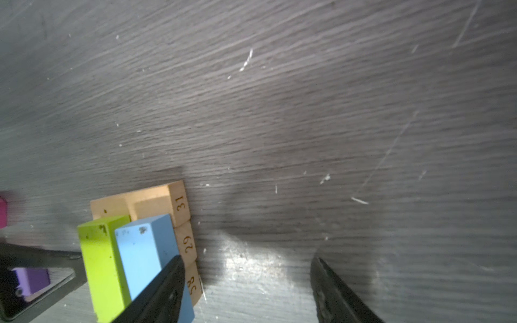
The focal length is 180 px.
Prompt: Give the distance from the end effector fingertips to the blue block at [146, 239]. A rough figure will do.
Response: Around 0.06 m.

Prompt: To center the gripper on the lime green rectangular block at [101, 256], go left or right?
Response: Left.

